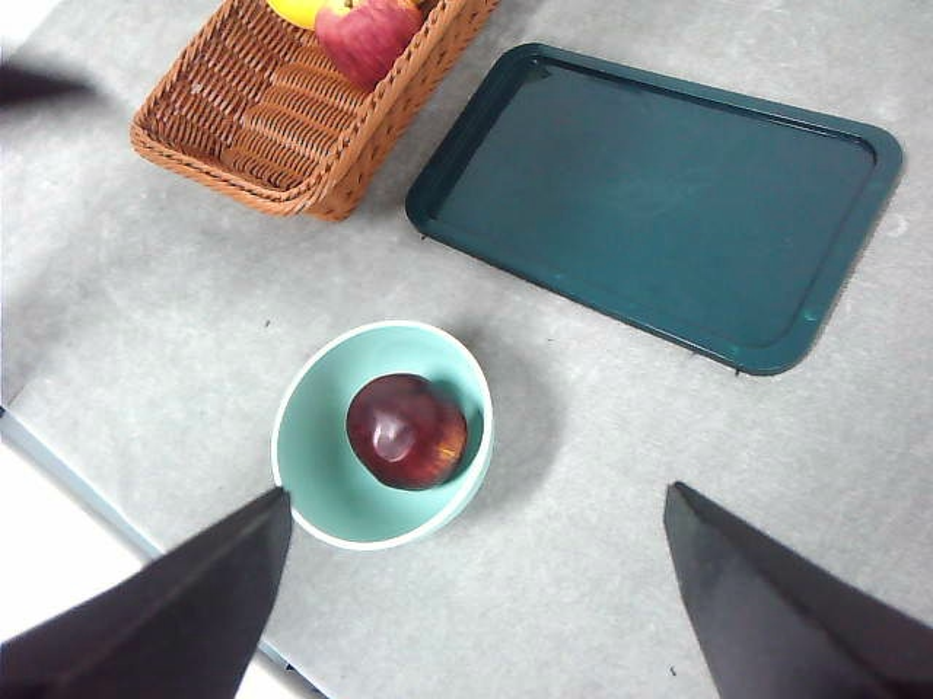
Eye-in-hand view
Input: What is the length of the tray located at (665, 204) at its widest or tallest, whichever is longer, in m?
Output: roughly 0.270m
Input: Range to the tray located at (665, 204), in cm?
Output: roughly 39.7cm
